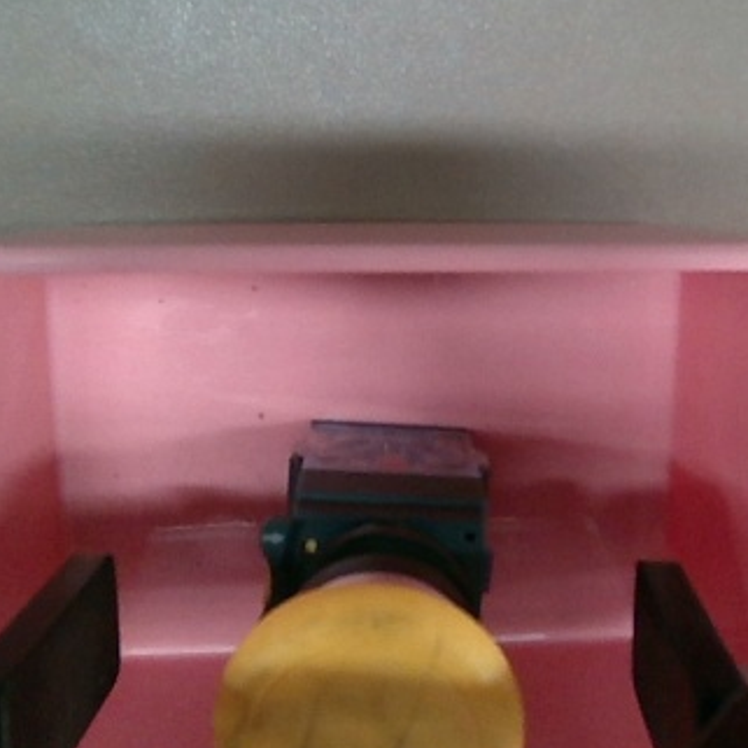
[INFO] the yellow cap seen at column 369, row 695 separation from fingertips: 6 cm
